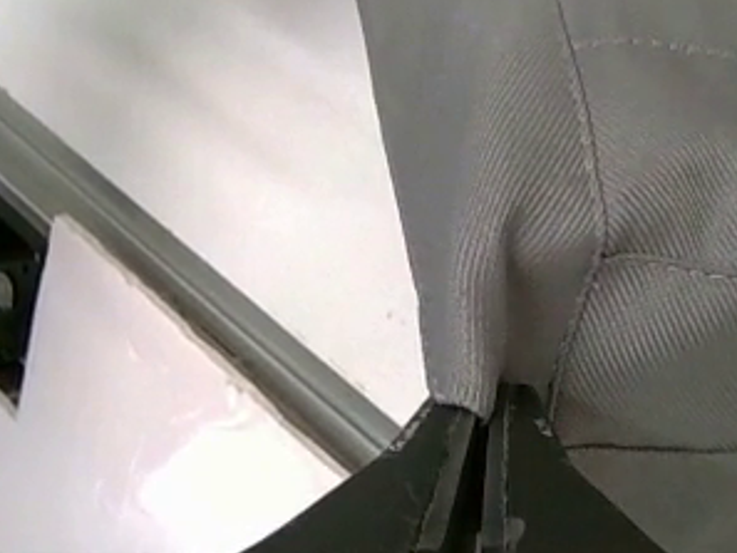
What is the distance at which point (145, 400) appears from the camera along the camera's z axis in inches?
18.78

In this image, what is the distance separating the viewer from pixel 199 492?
1.507 ft

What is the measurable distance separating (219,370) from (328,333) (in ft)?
0.223

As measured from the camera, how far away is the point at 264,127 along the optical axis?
39.7cm

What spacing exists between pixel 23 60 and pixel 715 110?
38.9cm

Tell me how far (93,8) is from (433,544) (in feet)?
1.384

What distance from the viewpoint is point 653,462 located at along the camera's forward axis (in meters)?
0.219

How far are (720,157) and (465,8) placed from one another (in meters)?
0.081

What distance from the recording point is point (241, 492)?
0.438m

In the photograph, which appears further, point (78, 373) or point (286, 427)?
point (78, 373)

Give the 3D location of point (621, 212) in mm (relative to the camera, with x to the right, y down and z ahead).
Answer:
(49, -13, 186)

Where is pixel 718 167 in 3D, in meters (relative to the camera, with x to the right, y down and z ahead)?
(0.074, -0.023, 0.197)

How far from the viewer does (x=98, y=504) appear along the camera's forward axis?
52.0 cm

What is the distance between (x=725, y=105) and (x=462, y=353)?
0.110 meters

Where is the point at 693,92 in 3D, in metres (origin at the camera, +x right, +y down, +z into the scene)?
(0.074, -0.042, 0.213)

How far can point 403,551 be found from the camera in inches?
3.25

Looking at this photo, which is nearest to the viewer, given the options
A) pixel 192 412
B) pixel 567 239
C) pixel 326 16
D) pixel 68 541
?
pixel 567 239

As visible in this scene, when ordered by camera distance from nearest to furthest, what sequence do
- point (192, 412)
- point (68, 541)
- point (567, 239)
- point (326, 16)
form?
point (567, 239), point (326, 16), point (192, 412), point (68, 541)

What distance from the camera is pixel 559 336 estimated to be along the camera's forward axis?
18.6cm

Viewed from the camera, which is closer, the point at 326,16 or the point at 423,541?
the point at 423,541

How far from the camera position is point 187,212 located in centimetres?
43.9

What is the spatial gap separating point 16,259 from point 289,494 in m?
0.210

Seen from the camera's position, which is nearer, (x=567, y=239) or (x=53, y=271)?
(x=567, y=239)
